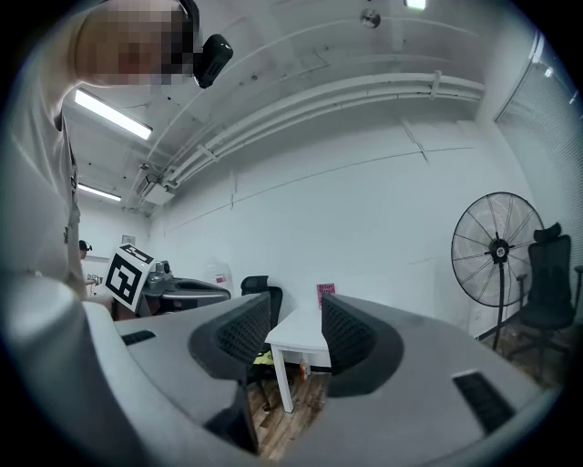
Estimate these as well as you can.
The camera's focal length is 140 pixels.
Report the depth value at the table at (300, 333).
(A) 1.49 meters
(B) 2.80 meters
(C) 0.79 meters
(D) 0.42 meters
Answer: (C)
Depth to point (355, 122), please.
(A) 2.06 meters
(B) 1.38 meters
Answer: (B)
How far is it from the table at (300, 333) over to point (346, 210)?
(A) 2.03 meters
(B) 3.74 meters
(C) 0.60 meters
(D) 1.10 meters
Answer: (D)
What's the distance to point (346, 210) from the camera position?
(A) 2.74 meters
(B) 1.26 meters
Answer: (B)
